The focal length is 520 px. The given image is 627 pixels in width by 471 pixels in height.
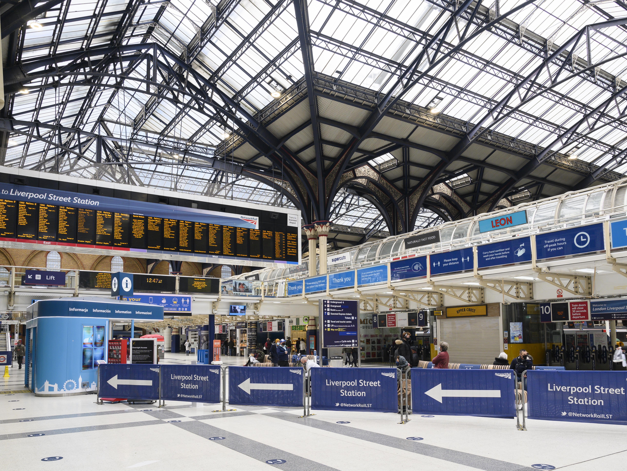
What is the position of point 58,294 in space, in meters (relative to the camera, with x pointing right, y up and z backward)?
(-11.49, -2.67, -23.20)

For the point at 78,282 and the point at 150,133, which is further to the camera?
the point at 150,133

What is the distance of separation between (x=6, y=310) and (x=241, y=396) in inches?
620

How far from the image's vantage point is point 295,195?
115 feet

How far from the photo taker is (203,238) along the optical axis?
20.9 metres

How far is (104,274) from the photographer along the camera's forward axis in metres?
24.3

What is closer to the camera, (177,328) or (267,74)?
(267,74)

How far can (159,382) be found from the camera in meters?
12.6

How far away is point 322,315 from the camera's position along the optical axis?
14.8 metres

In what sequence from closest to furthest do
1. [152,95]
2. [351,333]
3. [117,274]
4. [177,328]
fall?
[351,333] < [117,274] < [152,95] < [177,328]

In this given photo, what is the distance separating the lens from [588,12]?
25206 millimetres

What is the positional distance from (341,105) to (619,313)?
55.1 feet

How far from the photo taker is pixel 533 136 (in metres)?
35.7

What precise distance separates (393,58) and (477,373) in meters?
19.8

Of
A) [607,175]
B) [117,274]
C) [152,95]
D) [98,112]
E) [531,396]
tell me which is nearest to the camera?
[531,396]

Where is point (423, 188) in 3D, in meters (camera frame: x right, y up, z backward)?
(8.00, 3.39, -37.42)

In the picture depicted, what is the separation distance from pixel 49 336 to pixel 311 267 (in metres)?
19.9

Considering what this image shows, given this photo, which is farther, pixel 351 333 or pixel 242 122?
pixel 242 122

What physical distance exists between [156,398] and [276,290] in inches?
692

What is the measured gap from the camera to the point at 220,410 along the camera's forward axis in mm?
11966

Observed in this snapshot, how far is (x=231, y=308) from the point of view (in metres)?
28.0

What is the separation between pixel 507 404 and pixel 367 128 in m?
21.9

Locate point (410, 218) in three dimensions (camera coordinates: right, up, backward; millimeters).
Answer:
(7281, 1236, -38604)
